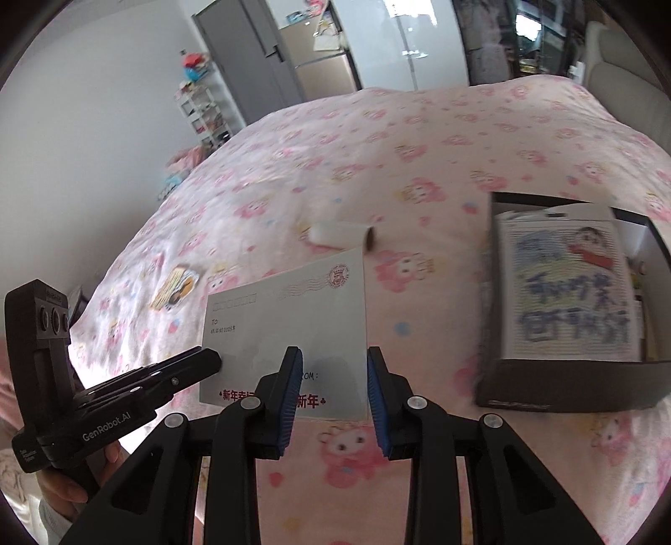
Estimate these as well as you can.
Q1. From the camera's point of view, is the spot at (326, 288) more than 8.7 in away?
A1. no

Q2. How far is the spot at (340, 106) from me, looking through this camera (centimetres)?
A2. around 86.7 cm

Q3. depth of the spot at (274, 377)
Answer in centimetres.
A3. around 9.3 cm

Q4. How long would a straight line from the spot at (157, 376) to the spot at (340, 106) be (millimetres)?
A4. around 1092 mm

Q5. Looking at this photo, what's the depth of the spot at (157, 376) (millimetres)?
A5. around 125 mm

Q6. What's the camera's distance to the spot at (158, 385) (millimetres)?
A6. around 118 mm

